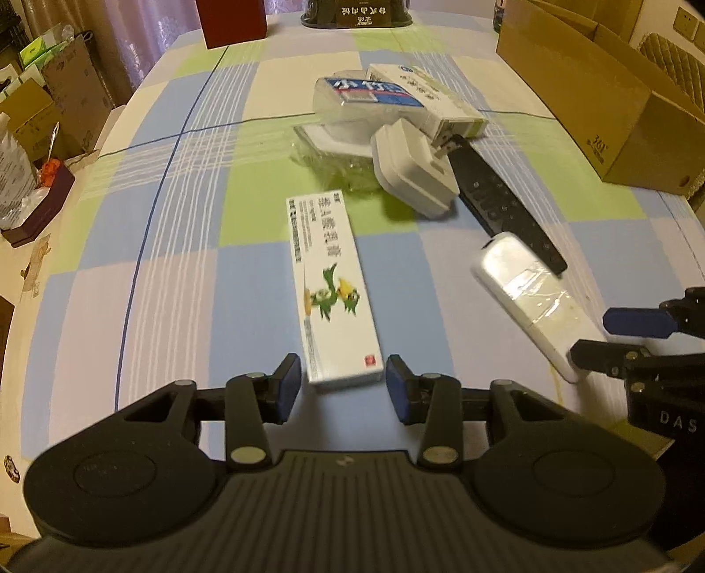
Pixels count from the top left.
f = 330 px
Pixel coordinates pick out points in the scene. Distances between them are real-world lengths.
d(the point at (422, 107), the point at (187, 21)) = 1.492 m
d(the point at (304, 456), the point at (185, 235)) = 0.223 m
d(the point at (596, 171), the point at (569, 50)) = 0.157 m
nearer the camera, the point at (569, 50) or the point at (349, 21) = the point at (569, 50)
